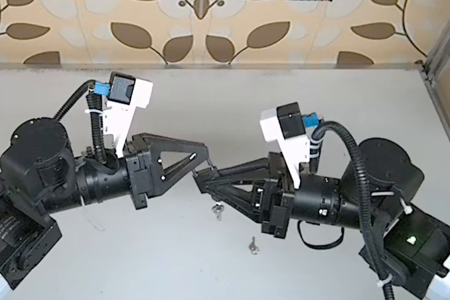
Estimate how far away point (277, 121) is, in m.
0.54
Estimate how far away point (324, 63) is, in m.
1.26
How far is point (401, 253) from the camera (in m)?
0.52
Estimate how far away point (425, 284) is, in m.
0.51
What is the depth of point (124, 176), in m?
0.54
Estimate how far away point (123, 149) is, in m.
0.54
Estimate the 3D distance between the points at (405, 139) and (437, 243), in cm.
62.6
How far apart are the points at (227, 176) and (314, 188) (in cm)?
10.1
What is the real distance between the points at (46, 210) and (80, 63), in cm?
79.5
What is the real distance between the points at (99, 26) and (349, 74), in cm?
63.0
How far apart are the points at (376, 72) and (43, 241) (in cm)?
101.0
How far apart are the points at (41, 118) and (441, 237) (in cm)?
44.6
